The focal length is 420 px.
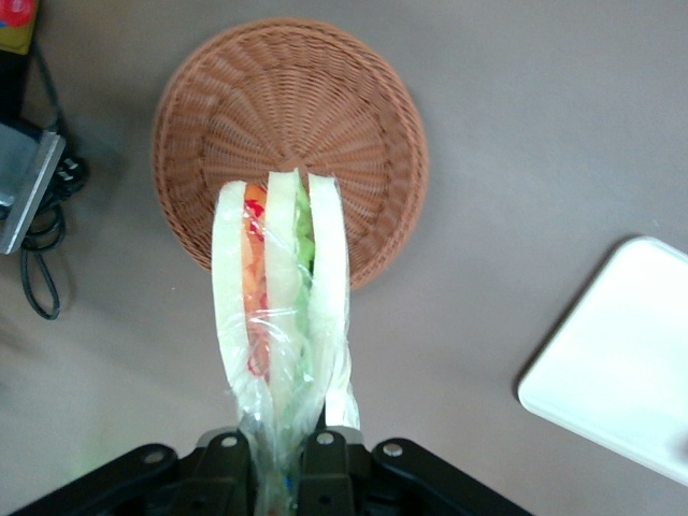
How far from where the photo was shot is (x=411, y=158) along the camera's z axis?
0.428 metres

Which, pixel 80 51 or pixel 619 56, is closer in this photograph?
pixel 619 56

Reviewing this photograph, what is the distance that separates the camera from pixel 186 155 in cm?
46.5

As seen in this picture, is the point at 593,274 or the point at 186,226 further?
the point at 593,274

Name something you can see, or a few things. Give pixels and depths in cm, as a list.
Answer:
- sandwich [281,313]: 12.1 cm
- tray [624,387]: 54.8 cm
- basket [323,109]: 45.5 cm

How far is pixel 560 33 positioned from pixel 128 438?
0.775 meters

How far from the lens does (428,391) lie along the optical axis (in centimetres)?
57.0

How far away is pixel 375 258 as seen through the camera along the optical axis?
45.8 cm

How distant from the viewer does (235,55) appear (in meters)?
0.421

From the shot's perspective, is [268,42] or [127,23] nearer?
[268,42]

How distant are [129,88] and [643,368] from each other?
0.721 m

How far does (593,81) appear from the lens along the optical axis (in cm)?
44.3

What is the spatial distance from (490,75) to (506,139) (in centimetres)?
7.0

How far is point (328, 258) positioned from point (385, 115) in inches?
13.92

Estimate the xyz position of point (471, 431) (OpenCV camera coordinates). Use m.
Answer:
(0.175, 0.237, 0.585)

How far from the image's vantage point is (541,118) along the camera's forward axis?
1.498 feet

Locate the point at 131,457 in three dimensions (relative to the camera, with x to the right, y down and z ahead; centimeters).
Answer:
(-5.4, 4.9, 10.4)

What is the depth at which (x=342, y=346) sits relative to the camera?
0.125 metres
